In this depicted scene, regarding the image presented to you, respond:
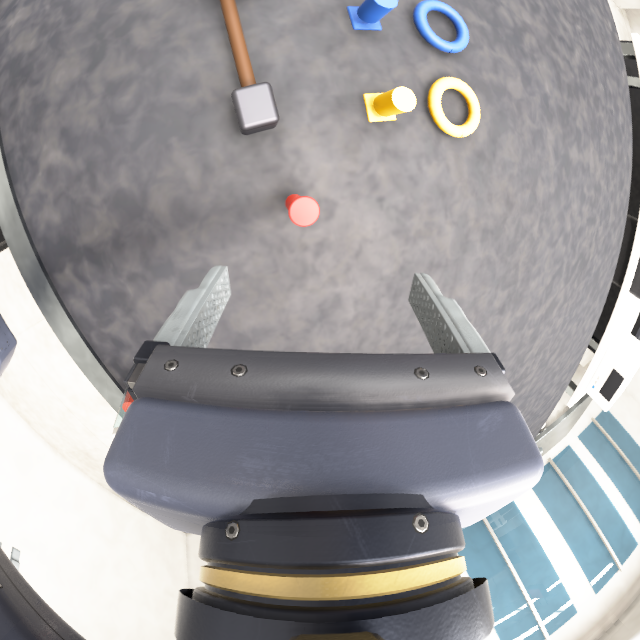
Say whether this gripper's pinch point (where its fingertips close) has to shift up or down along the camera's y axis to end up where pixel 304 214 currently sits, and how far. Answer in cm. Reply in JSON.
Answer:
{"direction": "up", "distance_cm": 9.7}

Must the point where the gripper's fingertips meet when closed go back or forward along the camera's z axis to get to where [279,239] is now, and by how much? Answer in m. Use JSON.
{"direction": "forward", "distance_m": 0.236}

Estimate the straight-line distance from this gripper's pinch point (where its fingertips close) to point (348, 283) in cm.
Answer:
31.1

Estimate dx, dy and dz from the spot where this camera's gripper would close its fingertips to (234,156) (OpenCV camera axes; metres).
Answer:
(-0.117, -0.200, 0.156)

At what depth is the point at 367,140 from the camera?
0.345m

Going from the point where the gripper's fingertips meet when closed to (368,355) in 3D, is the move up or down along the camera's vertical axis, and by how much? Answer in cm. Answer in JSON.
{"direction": "down", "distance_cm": 3.3}

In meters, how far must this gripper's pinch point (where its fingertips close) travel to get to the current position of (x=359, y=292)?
0.328

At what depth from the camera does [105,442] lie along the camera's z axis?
1.681 m

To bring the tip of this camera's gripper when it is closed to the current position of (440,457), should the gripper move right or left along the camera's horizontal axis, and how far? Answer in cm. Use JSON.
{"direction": "right", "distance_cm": 2.5}

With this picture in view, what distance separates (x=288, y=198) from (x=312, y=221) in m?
0.069

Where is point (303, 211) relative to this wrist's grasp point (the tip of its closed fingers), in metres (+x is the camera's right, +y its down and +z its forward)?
(-0.019, -0.100, 0.132)

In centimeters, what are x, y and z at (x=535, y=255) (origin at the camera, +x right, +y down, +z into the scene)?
(55.7, -16.7, 54.9)

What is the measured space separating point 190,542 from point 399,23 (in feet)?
16.878

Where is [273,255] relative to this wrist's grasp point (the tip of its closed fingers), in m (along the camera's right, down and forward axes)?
(-0.072, -0.076, 0.247)

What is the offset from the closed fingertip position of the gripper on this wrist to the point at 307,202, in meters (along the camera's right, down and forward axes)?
(-0.015, -0.109, 0.127)

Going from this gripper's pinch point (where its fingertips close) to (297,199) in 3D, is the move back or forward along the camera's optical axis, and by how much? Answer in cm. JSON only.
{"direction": "forward", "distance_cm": 12.3}

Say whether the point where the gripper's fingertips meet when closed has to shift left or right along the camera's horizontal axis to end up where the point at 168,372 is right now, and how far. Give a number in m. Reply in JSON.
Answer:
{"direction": "left", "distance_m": 0.043}

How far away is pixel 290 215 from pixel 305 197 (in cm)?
2.6

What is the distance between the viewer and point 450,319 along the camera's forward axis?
120 millimetres

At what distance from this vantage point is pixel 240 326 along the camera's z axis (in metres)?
0.460
